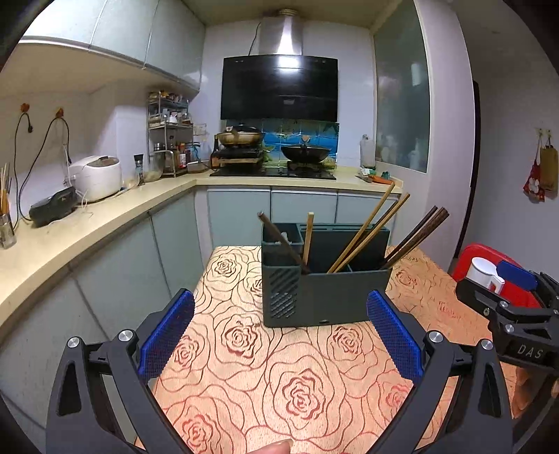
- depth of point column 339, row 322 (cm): 35
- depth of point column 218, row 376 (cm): 25
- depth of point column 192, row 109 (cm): 145
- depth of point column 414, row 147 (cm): 93
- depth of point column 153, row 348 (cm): 7
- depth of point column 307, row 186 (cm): 113
